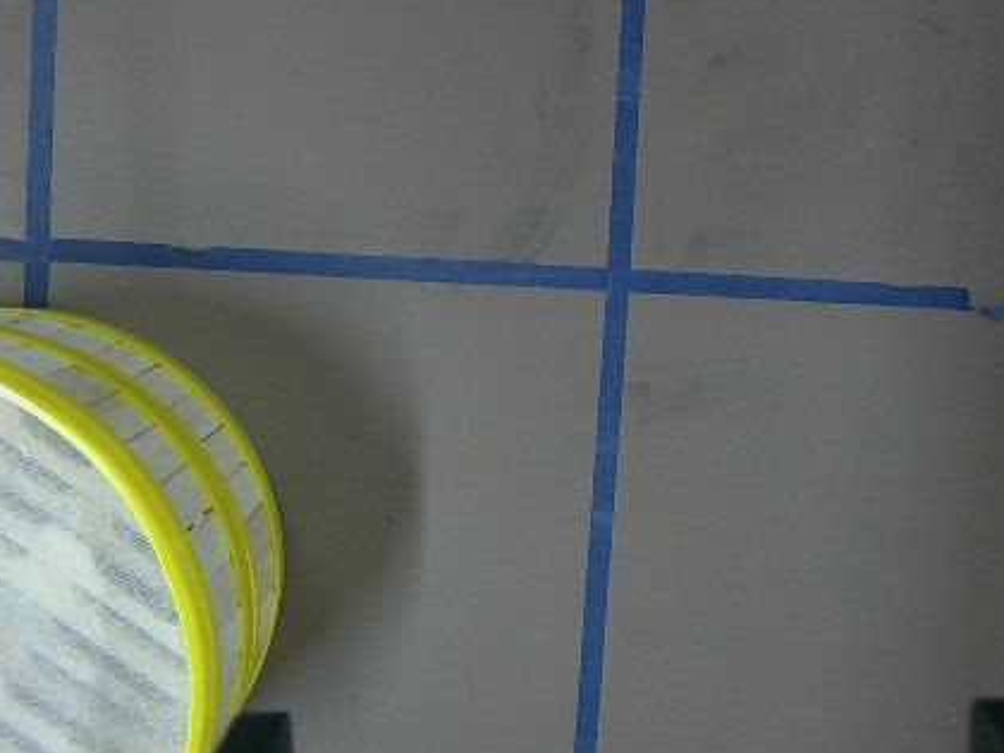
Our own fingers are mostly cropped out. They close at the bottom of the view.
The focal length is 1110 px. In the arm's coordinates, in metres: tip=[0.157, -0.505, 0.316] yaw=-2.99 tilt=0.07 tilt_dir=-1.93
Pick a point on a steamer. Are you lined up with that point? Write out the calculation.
Steamer: pixel (225, 536)
Going straight down, the gripper lands at: (546, 433)
Error right in the image ≈ -0.119 m
Error up in the image ≈ -0.025 m
Image right, in the arm's axes = (cos(yaw), sin(yaw)) = (cos(-2.99), sin(-2.99)) = (-0.989, -0.151)
Image up, in the arm's axes = (-sin(yaw), cos(yaw)) = (0.151, -0.989)
Move = error right · image right + error up · image up = -0.119 · (-0.989, -0.151) + (-0.025) · (0.151, -0.989) = (0.114, 0.043) m
Goal = tip + move = (0.157, -0.505) + (0.114, 0.043) = (0.271, -0.462) m
Distance to move = √(0.114² + 0.043²) = 0.122 m
Lined up (within 0.02 m)? 0.122 ≥ 0.02, so no
